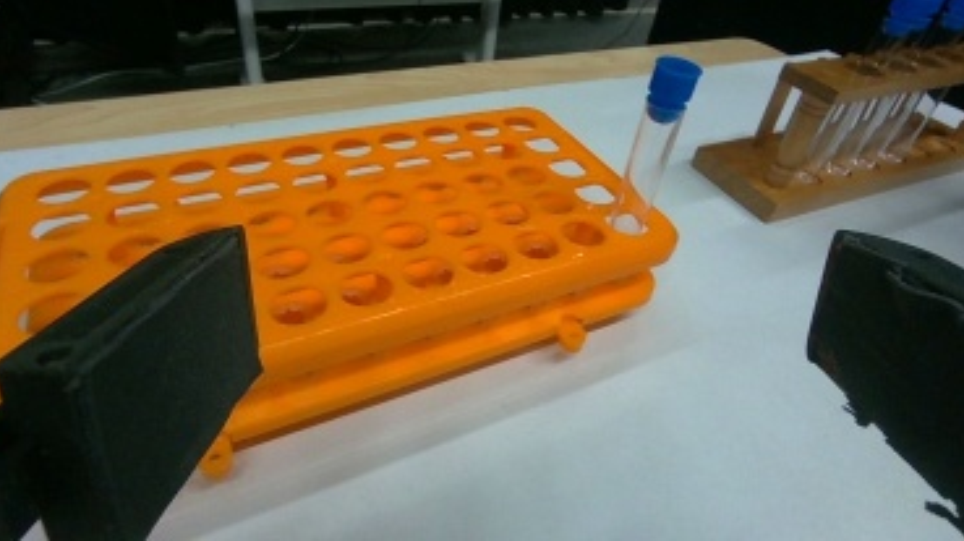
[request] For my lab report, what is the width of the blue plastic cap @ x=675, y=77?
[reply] Approx. 1.5 centimeters.
